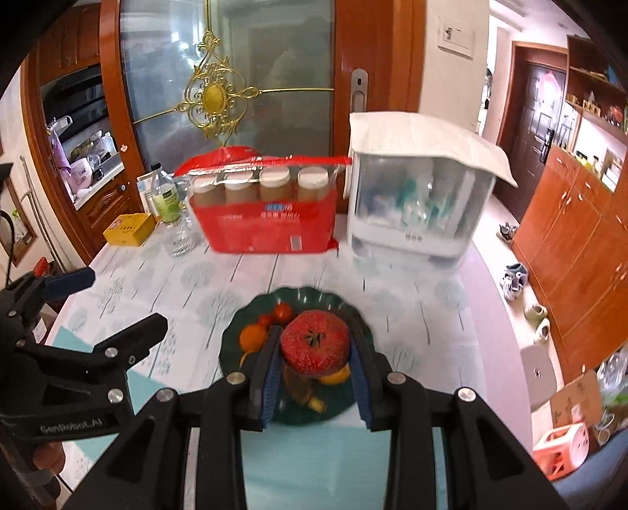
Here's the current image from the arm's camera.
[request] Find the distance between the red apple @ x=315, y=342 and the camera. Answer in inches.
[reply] 4.0 inches
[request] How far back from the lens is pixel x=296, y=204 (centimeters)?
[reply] 41.3 centimeters
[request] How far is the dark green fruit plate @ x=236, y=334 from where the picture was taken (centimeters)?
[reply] 36.9 centimeters
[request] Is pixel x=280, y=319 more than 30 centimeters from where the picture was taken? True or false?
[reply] true
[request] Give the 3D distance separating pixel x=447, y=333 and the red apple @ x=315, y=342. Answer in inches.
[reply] 15.0 inches
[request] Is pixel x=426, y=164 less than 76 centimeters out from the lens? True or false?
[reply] true
